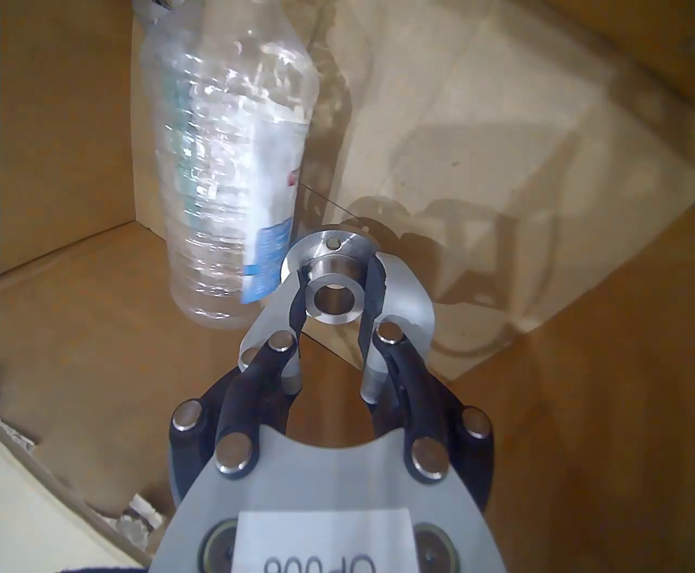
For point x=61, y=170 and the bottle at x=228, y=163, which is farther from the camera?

point x=61, y=170

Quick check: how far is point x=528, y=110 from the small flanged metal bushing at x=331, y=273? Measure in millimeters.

around 103 millimeters

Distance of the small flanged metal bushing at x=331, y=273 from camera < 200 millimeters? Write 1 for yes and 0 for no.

1

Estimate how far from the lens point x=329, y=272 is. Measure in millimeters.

around 120 millimeters

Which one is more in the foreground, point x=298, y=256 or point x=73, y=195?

point x=298, y=256

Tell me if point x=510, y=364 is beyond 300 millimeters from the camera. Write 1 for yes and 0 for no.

0

